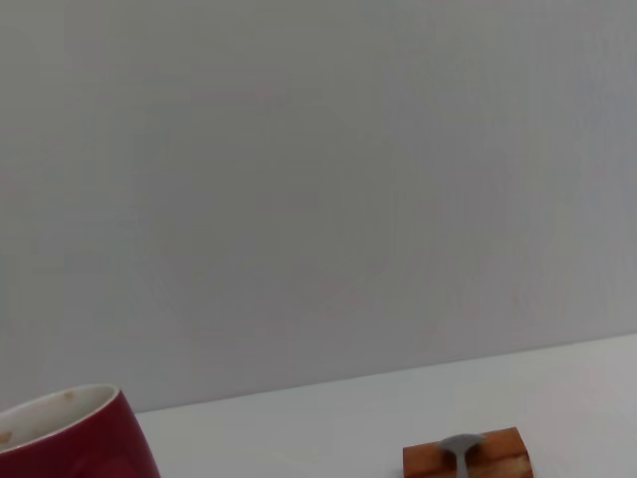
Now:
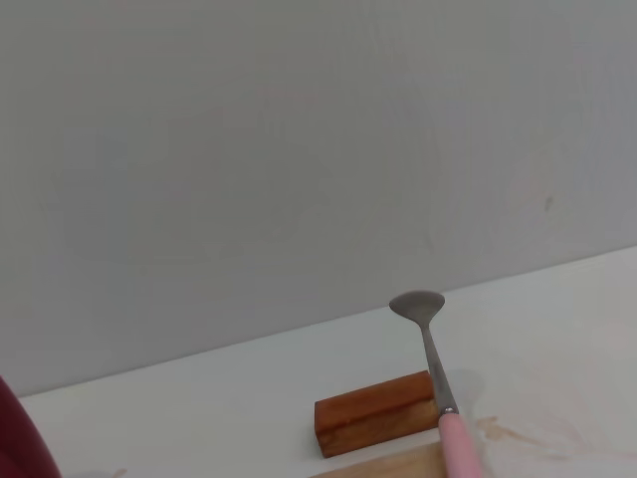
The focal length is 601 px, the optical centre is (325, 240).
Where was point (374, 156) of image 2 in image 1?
[467, 214]
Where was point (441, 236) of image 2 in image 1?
[530, 294]
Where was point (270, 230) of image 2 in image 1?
[361, 278]
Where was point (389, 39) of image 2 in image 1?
[487, 105]
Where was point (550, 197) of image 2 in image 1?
out of view
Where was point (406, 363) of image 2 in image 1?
[492, 419]
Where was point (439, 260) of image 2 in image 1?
[527, 318]
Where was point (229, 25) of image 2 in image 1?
[338, 89]
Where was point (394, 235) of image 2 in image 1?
[482, 290]
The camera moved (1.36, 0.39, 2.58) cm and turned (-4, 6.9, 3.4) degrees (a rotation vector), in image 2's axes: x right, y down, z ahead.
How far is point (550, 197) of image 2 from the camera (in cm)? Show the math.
Same point in image 1: out of view, so can't triangulate
Depth by eye ≈ 43.4 cm
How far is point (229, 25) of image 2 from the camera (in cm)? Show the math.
Same point in image 1: (338, 89)
Lens distortion: small
With the camera's turn undone = (338, 89) rotated by (4, -6.9, -3.4) degrees = (254, 44)
Shift in x = 254 - 229 = 25 px
Pixels from centre = 254 - 325 = -71 px
Depth = (focal length * move right - pixels from centre * move ahead) / shift = (601 * 1.36 - (-71) * 2.58) / 25 = (817.36 - (-183.18)) / 25 = 1000.54 / 25 = 40.0 cm
